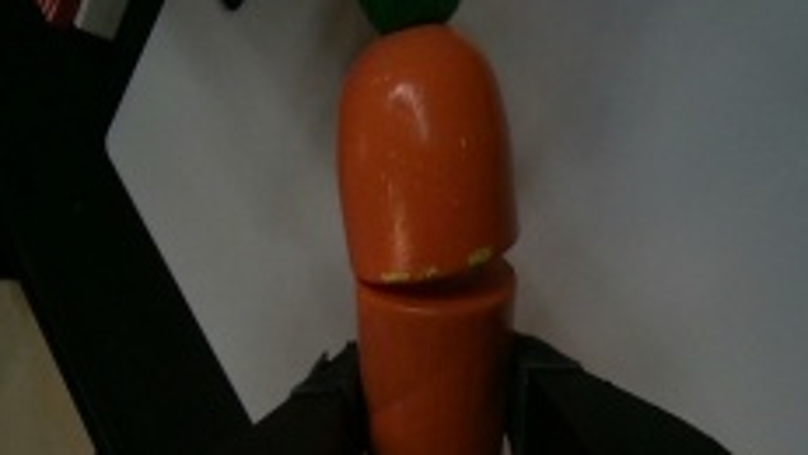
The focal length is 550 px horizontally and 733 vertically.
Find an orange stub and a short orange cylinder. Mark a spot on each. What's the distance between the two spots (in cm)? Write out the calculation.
Orange stub: at (424, 159), depth ≈ 9.2 cm
Short orange cylinder: at (435, 358), depth ≈ 10.0 cm
Gap across the image ≈ 2.5 cm
Depth gap = 10.0 - 9.2 = 0.8 cm
Straight-line distance = √(gap across the image² + depth gap²) = √(2.5² + 0.8²) = 2.6 cm
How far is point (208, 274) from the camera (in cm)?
27.2
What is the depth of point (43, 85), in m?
0.32
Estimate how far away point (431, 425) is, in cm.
10.4
